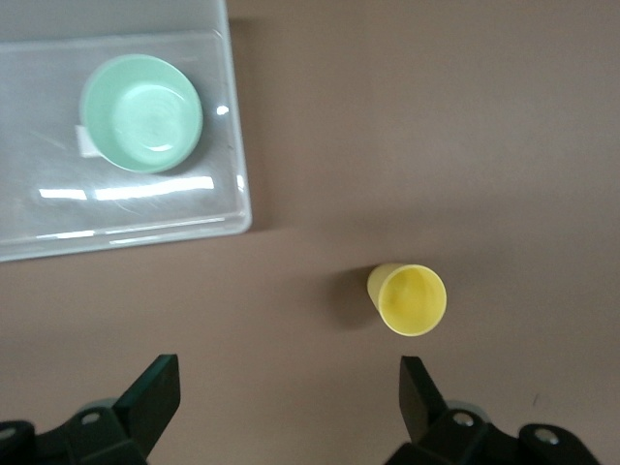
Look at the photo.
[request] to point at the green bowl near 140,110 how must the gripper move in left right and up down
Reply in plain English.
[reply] 18.9 cm left and 18.3 cm up in the tool frame.
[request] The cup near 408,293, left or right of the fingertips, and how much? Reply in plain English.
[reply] That's 13.0 cm right.
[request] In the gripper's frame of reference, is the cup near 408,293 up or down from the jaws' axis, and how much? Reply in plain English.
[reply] The gripper's vertical error to the cup near 408,293, expressed in its own frame, is 3.6 cm down.
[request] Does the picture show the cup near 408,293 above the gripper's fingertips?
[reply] Yes.
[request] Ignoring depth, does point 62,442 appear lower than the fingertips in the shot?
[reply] Yes.
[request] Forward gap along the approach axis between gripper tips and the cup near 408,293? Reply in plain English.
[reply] Estimated 30.8 cm.
